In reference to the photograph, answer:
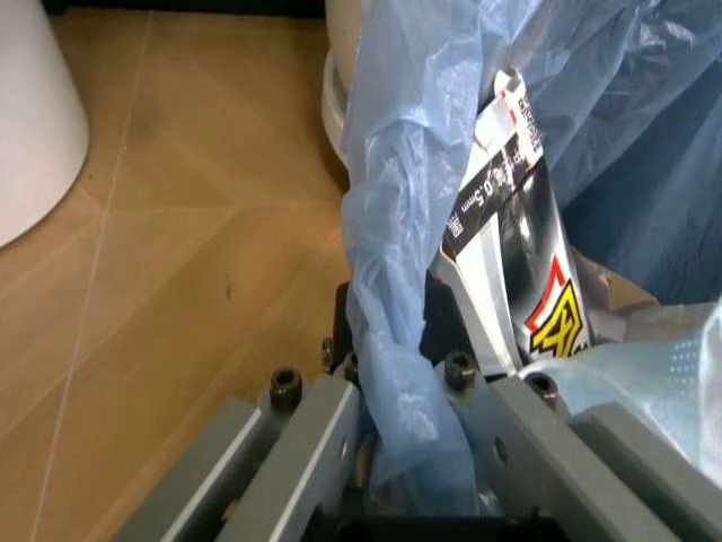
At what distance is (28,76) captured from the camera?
0.493 metres

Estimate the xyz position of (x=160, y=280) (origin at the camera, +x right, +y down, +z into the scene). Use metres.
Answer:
(-0.295, 0.009, 0.545)

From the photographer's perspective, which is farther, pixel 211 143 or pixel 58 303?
pixel 211 143

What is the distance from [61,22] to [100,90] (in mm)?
193

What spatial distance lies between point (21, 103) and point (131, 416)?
1.131 ft

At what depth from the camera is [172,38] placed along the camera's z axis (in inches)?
31.05

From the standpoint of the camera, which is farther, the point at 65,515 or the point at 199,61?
the point at 199,61

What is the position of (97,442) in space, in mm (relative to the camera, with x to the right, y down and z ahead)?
(-318, 154, 444)

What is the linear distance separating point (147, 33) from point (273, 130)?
13.88 inches

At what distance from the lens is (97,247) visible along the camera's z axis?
21.87 inches

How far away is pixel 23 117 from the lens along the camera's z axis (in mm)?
493

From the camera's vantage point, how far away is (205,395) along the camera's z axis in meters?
0.484

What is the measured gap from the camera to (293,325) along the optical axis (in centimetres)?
54.1

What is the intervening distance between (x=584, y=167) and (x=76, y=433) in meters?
0.560

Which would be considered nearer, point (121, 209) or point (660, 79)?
point (660, 79)

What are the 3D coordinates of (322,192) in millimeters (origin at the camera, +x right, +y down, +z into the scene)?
(-67, -107, 654)

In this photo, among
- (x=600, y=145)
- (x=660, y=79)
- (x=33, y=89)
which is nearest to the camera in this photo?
(x=660, y=79)

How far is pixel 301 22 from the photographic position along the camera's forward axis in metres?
0.873

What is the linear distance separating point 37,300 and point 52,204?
124 millimetres

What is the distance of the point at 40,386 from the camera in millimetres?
462

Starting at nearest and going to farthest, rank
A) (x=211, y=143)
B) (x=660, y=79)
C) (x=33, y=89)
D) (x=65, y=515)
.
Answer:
(x=660, y=79), (x=65, y=515), (x=33, y=89), (x=211, y=143)

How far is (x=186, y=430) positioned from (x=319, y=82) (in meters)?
0.569

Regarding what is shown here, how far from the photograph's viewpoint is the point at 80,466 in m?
0.431
